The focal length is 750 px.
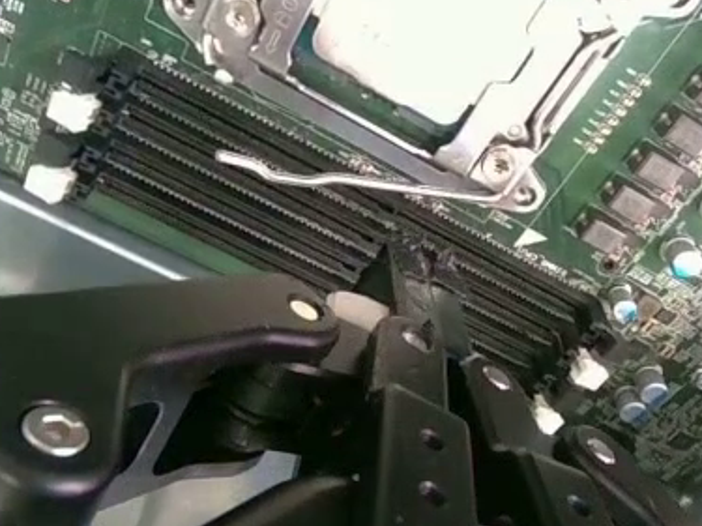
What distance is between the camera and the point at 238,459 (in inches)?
4.11

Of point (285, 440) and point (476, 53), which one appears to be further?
point (476, 53)

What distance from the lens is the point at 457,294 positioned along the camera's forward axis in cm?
14.9

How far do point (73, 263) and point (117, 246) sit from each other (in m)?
0.014

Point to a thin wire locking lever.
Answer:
(315, 175)

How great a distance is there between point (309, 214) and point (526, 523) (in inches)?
4.74

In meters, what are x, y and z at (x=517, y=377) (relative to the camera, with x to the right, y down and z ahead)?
(0.049, 0.034, 0.216)

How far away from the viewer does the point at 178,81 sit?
0.181 meters

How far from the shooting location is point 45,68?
182mm

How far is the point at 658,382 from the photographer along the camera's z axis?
211 mm

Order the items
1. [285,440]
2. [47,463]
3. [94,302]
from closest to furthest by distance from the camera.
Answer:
1. [47,463]
2. [94,302]
3. [285,440]

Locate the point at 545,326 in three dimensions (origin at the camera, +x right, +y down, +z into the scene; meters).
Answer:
(0.055, 0.018, 0.207)

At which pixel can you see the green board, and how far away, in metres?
(8, 14), 0.176 metres

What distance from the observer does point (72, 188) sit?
183mm

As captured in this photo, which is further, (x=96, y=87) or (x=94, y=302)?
(x=96, y=87)

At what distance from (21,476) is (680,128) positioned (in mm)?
160

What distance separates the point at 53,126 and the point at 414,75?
0.083m

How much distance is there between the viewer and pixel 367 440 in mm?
90

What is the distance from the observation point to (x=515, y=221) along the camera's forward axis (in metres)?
0.196
